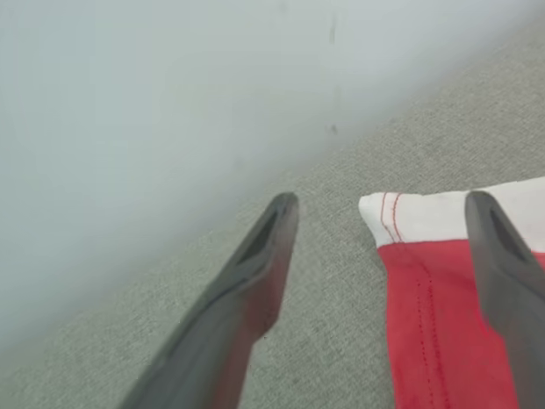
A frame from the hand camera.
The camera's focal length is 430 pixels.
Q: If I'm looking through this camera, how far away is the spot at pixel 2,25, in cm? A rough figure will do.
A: 27 cm
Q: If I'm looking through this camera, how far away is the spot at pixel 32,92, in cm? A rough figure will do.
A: 30 cm
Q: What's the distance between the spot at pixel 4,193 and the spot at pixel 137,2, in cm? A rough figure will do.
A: 16 cm
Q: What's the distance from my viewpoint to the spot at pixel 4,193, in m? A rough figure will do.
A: 0.33 m
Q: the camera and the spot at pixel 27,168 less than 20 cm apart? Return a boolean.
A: false
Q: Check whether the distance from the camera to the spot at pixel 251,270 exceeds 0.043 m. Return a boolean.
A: true
